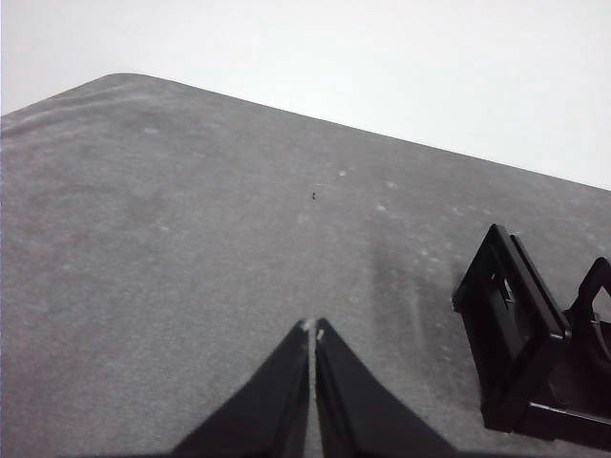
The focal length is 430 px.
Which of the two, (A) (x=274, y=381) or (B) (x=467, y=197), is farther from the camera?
(B) (x=467, y=197)

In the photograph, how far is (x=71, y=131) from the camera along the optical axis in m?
0.477

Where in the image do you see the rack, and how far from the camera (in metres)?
(536, 353), 0.233 metres

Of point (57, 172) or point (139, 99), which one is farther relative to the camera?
point (139, 99)

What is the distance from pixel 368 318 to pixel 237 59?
504 millimetres

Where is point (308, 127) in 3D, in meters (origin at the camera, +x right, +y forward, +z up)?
(-0.006, 0.667, 0.158)

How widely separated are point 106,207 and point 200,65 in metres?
0.393

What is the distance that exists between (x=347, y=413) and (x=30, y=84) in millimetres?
856

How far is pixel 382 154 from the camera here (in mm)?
636

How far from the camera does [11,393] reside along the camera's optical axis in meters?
0.217

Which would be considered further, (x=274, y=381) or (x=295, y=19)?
(x=295, y=19)

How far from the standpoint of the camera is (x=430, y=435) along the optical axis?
0.233 feet

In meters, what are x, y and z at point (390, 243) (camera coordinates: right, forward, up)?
(0.076, 0.422, -0.014)

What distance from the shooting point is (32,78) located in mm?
724

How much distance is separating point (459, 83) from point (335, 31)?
0.656 ft

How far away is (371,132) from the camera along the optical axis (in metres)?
0.706

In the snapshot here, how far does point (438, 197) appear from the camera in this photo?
54.4 centimetres

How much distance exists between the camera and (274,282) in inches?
13.10
